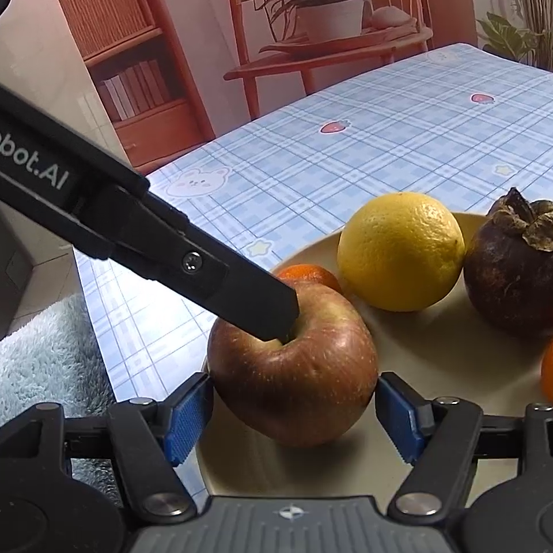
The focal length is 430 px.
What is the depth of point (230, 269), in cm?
11.2
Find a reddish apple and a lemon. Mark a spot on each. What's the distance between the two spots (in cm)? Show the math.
Reddish apple: pixel (302, 389), depth ≈ 11.4 cm
Lemon: pixel (401, 246), depth ≈ 17.3 cm
Offset in the image plane ≈ 6.1 cm
Depth offset = 17.3 - 11.4 = 5.9 cm
Straight-line distance = sqrt(offset in the image plane^2 + depth offset^2) = sqrt(6.1^2 + 5.9^2) = 8.5 cm
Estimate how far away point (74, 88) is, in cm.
107.4
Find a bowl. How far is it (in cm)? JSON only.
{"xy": [443, 348], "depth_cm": 18.5}
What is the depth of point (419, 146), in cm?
33.3
